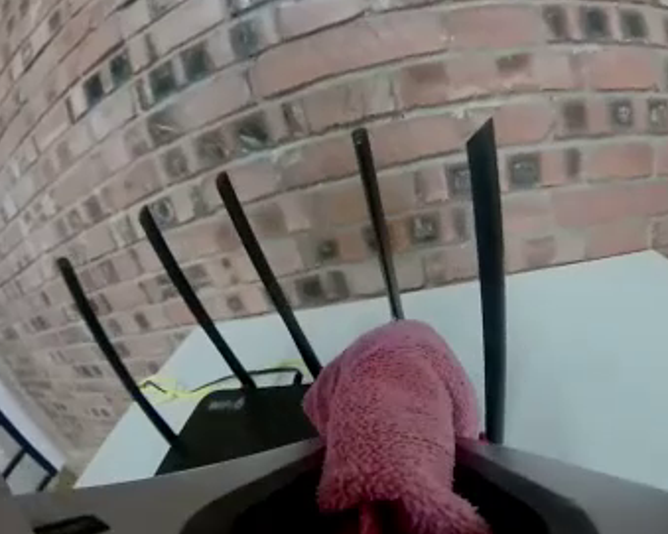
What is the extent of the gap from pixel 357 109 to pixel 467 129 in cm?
14.0

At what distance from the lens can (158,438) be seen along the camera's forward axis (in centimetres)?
31.7

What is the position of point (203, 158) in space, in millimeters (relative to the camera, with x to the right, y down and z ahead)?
(-194, -158, 426)

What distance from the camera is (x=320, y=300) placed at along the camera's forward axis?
0.483 m

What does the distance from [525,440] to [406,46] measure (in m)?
0.431

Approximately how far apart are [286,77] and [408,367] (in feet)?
1.282

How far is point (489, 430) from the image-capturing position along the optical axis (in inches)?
6.23

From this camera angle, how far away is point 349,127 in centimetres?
36.5

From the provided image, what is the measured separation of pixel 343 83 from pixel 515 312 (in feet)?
1.169

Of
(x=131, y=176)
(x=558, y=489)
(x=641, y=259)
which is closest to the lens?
(x=558, y=489)

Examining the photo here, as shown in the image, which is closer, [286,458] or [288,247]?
[286,458]

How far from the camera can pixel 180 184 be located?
45.2 cm

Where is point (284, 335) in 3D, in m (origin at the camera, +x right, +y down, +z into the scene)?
(-0.075, 0.102, 0.441)

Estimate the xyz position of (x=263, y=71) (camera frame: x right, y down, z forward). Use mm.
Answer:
(-100, -253, 359)

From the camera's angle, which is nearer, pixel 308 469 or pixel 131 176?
pixel 308 469

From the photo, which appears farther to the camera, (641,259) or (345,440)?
(641,259)

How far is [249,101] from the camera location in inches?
14.91

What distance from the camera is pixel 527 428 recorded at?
186 millimetres

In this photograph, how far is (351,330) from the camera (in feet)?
1.318

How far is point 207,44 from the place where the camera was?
357 millimetres

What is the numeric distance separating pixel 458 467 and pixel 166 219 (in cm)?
53.8

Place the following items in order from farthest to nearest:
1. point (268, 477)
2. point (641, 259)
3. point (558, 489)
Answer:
point (641, 259)
point (268, 477)
point (558, 489)

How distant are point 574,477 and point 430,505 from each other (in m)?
0.041
